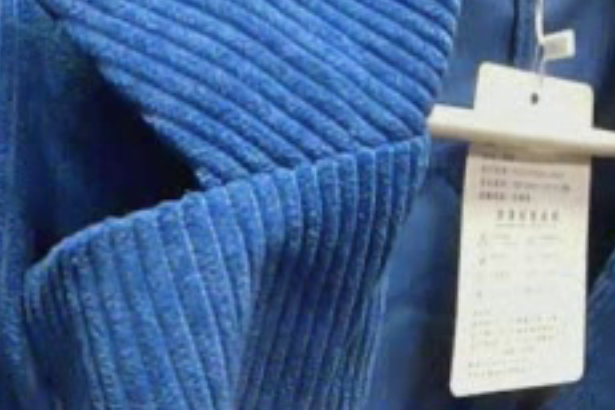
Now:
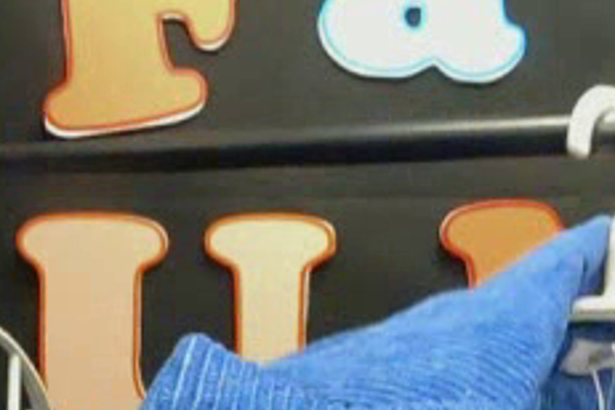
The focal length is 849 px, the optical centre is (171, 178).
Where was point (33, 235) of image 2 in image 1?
out of view
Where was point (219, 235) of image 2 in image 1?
out of view
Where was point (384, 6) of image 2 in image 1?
out of view
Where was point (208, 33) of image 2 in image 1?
out of view
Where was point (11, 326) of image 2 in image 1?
out of view
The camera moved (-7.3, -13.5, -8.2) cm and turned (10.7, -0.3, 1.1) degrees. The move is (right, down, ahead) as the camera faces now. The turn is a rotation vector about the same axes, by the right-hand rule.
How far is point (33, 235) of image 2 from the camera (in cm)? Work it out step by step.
In image 1: out of view, so can't triangulate
Depth by eye: about 87.6 cm
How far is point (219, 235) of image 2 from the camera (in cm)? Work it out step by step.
In image 1: out of view, so can't triangulate
Depth by eye: about 85.2 cm
